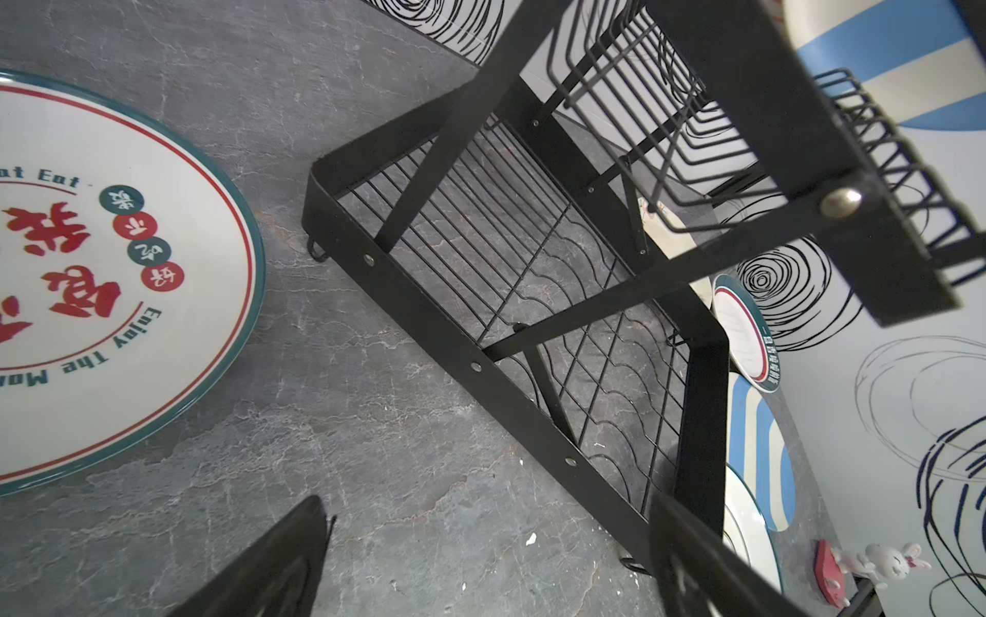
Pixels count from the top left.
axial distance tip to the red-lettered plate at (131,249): 133 millimeters
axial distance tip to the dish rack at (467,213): 294 millimeters
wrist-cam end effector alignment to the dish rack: left by 18 millimeters; up by 16 millimeters
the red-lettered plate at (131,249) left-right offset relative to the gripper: left by 203 millimeters
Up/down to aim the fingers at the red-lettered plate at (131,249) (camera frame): up
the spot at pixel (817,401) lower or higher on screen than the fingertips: higher
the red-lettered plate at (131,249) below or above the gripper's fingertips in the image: above
